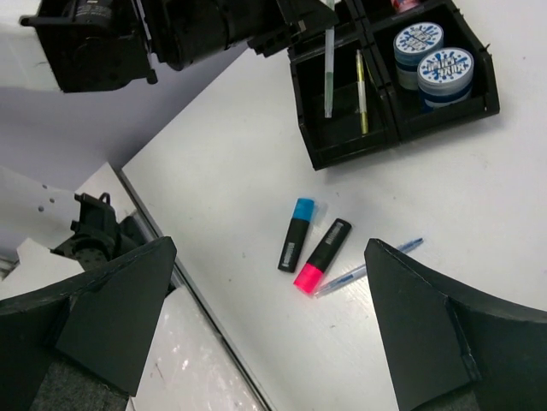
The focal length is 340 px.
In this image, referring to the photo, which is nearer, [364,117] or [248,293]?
[248,293]

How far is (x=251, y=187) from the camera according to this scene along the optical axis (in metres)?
0.541

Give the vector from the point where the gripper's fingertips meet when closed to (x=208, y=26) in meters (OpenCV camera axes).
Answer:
(-0.057, -0.171, 0.138)

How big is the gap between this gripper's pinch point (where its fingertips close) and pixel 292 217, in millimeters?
317

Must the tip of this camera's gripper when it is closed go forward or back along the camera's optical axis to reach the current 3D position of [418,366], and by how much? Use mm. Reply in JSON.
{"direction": "back", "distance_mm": 58}

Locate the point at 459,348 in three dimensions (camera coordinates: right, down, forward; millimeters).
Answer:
(38, 31, 70)

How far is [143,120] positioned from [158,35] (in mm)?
506

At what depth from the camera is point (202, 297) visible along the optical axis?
0.480 meters

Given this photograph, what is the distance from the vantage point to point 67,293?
0.084 metres

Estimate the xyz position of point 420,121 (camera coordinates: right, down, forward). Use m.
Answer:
(0.177, -0.104, 0.426)

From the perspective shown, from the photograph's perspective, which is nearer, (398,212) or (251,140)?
(398,212)

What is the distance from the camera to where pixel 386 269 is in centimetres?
11.9

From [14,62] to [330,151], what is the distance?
34.2cm

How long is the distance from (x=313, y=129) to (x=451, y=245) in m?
0.247

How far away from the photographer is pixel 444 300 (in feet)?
0.257

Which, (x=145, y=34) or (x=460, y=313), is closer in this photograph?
(x=460, y=313)

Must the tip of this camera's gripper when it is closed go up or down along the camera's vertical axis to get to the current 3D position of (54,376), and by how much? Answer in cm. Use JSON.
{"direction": "down", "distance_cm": 1.9}

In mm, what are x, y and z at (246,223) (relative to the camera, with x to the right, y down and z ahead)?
(-52, 32, 511)

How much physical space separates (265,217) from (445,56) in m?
0.321

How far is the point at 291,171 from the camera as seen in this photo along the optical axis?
20.67 inches

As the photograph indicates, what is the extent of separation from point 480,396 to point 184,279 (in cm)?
48.8

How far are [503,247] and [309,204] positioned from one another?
0.764 feet

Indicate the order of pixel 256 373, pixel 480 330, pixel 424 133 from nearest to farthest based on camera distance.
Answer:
pixel 480 330 → pixel 256 373 → pixel 424 133

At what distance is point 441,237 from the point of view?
15.28 inches

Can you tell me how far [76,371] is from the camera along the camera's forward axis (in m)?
0.081

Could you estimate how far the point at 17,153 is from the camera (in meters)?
0.625

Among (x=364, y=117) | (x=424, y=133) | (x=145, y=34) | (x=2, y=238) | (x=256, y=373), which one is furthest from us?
(x=2, y=238)
